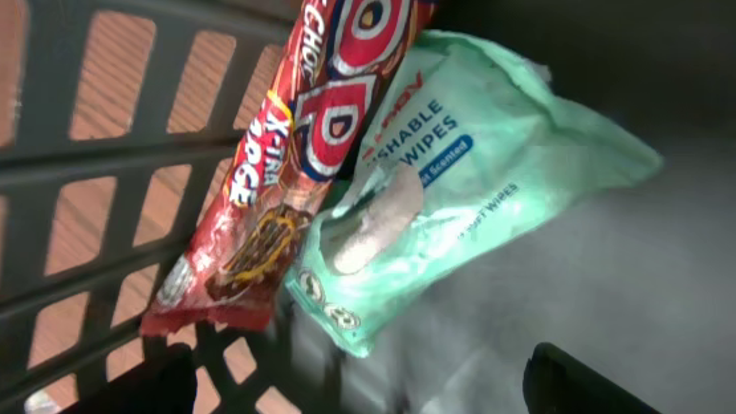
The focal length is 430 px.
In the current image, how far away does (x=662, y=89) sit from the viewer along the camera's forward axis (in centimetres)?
12.6

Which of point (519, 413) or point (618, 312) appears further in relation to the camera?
point (519, 413)

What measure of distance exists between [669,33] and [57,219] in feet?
0.527

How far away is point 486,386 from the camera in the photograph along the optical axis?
0.559 ft

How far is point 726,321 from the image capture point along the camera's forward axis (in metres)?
0.134

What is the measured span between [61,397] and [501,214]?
0.451ft

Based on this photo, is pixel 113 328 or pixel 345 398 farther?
pixel 345 398

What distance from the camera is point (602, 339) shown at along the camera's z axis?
0.150m

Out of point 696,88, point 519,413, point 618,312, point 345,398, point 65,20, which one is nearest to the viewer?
point 65,20

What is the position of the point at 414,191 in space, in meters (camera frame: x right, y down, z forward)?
(0.013, -0.004, 0.124)

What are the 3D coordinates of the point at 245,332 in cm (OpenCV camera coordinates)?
(-5.5, 5.6, 19.0)

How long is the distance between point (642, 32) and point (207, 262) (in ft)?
0.464

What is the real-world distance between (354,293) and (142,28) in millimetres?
96

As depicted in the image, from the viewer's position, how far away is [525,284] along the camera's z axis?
15.5cm

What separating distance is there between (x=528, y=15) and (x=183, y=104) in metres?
0.104

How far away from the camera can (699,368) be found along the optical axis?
141 mm

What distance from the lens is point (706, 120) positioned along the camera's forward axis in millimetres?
124

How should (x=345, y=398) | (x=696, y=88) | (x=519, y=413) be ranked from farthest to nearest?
(x=345, y=398) > (x=519, y=413) > (x=696, y=88)

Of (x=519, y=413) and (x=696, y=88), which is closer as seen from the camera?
(x=696, y=88)

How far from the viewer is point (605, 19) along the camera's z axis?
12.7cm

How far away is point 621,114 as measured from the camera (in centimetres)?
13.1

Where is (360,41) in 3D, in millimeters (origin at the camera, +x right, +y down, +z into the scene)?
(-2, -42, 110)

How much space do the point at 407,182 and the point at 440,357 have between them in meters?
0.087
